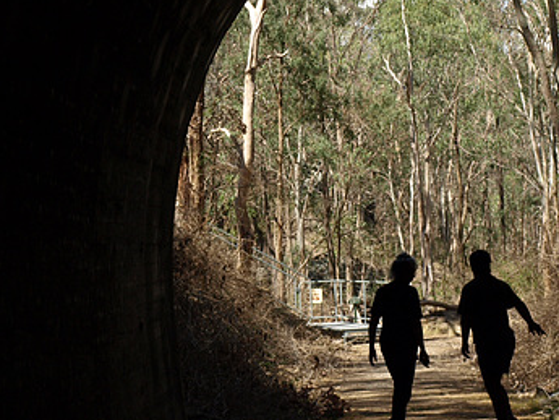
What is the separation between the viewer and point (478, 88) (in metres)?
48.3

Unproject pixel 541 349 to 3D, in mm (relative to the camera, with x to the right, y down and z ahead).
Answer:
(4410, 2346, 16523)

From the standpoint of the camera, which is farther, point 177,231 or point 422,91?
point 422,91

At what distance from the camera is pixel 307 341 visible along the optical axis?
2335 cm

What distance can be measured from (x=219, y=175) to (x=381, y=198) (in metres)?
24.6

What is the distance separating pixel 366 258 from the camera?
195 ft

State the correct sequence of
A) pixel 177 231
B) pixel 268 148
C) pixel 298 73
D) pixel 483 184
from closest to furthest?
pixel 177 231 < pixel 298 73 < pixel 268 148 < pixel 483 184

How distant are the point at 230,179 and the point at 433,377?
19.5m

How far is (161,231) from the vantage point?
8182 mm

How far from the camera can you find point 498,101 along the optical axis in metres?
48.8

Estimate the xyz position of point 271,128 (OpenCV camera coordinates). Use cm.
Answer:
(-35, -352, 4358)

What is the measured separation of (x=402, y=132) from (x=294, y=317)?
27.5m

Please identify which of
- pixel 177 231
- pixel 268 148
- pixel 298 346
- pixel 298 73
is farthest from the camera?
pixel 268 148

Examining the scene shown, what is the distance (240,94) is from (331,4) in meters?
5.50

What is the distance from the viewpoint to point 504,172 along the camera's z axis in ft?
198

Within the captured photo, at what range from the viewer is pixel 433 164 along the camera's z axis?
170 feet

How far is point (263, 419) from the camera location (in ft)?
37.7

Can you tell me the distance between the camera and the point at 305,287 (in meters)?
32.8

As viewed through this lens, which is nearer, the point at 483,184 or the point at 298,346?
the point at 298,346

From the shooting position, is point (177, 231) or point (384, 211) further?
point (384, 211)

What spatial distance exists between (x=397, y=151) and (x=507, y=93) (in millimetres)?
6860

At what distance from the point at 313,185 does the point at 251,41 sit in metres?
22.8

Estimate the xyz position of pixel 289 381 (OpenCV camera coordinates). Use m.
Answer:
(0.15, 2.67, 15.55)
